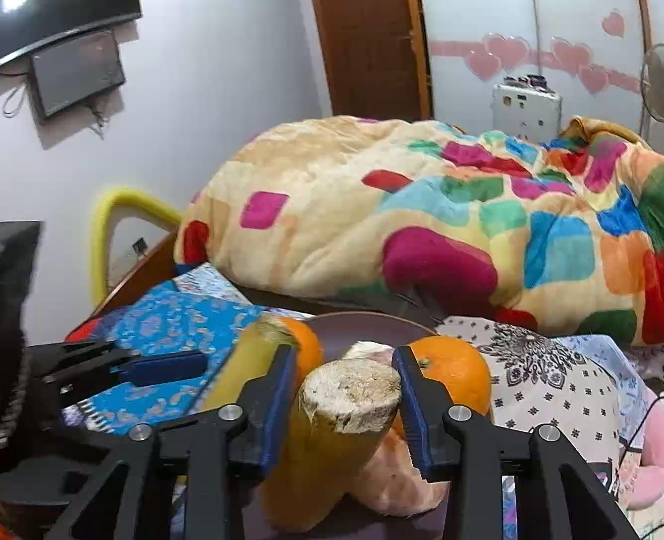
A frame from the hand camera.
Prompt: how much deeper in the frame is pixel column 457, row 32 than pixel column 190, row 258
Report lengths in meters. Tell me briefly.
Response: About 0.611 m further away.

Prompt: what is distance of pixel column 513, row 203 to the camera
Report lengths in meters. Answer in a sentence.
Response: It's about 0.423 m away.

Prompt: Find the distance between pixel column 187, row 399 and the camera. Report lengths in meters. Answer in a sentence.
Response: I'd say 0.224 m.

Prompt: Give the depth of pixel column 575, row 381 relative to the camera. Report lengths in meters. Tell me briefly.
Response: Roughly 0.160 m from the viewpoint.

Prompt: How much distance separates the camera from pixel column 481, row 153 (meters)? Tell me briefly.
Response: Close to 0.718 m.

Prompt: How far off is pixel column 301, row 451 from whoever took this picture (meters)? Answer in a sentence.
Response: That's 0.092 m.

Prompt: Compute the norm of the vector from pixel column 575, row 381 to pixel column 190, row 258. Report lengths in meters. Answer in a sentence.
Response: I'd say 0.717 m.

